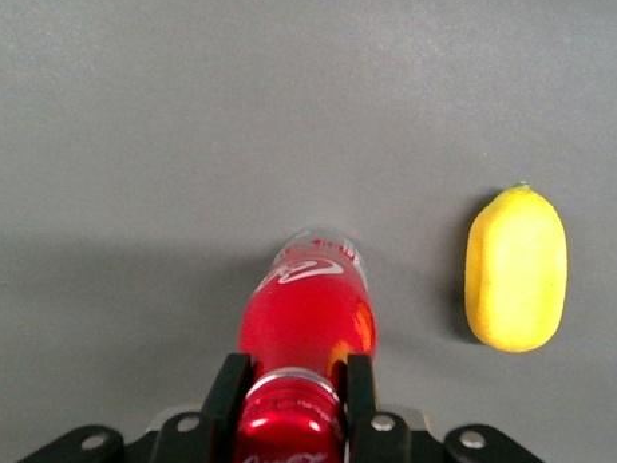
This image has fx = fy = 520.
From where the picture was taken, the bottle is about 16.0 centimeters away.
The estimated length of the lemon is 8.6 centimeters.
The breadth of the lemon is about 4.9 centimeters.
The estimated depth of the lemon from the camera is 25.5 centimeters.
